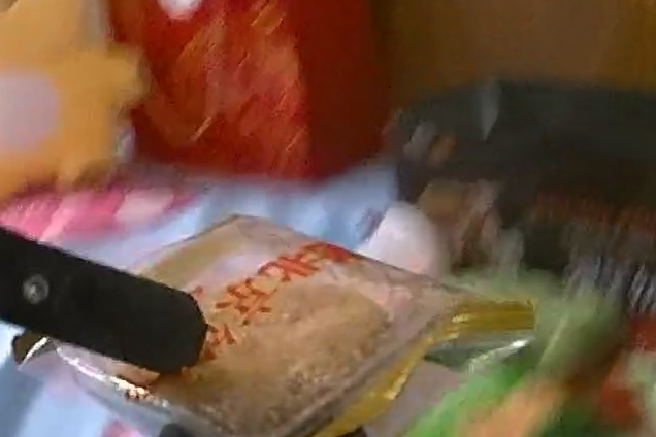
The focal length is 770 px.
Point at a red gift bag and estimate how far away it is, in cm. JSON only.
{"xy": [268, 79], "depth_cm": 55.2}
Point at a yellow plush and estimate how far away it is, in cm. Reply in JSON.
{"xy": [33, 102], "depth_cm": 59.3}
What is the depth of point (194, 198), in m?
0.57
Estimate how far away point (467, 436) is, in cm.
24.7
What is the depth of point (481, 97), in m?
0.45
